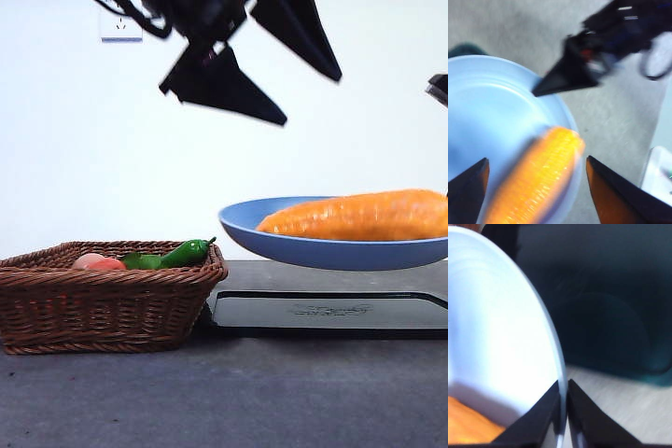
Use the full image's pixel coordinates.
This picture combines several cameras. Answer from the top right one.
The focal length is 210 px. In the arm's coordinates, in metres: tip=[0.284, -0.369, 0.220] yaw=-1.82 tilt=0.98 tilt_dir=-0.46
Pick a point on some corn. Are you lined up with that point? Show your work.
Corn: at (540, 186)
Where the gripper would land if lowered straight down: (507, 202)
Gap right in the image ≈ 0.033 m
Gap up in the image ≈ 0.016 m
Image right, in the arm's axes = (cos(yaw), sin(yaw)) = (cos(-1.82), sin(-1.82)) = (-0.247, -0.969)
Image up, in the arm's axes = (-sin(yaw), cos(yaw)) = (0.969, -0.247)
Move = gap right × image right + gap up × image up = 0.033 × (-0.247, -0.969) + 0.016 × (0.969, -0.247) = (0.007, -0.036) m
Target = tip + move = (0.284, -0.369) + (0.007, -0.036) = (0.291, -0.405) m
Length of the move = √(0.007² + (-0.036)²) = 0.037 m
Lined up (within 0.02 m)? 0.037 ≥ 0.02, so no
